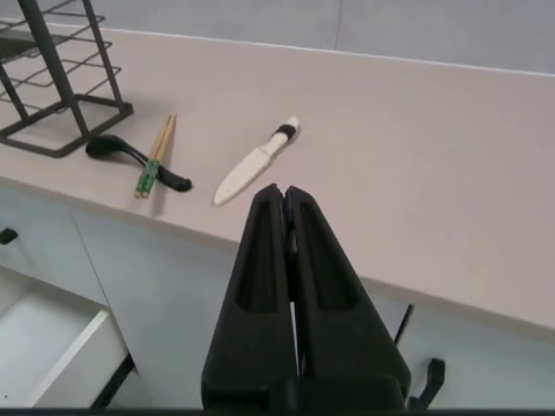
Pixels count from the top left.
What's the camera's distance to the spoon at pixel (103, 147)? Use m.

0.434 metres.

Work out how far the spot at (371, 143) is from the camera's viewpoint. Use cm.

49.2 centimetres.

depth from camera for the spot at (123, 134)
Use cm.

48.9 centimetres.

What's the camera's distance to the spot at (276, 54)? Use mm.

778 millimetres.

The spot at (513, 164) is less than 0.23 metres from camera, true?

Nope.

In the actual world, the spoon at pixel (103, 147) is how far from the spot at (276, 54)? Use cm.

46.9 centimetres.

